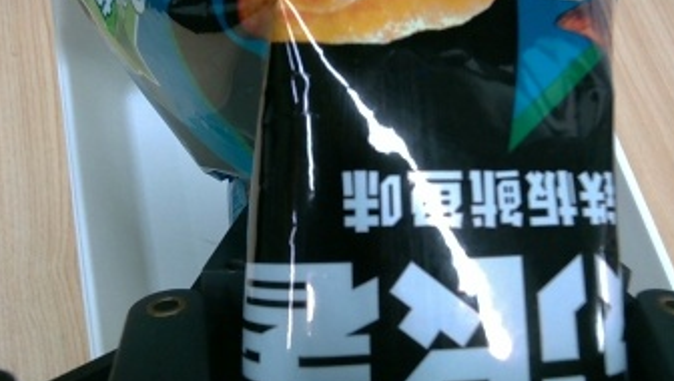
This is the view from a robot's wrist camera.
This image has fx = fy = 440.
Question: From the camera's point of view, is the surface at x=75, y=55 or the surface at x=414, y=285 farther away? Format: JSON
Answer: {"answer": "surface at x=75, y=55"}

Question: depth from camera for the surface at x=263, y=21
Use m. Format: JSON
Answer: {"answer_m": 0.064}

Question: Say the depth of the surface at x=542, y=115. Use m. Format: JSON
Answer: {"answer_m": 0.061}

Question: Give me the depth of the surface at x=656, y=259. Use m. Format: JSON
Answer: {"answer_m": 0.159}

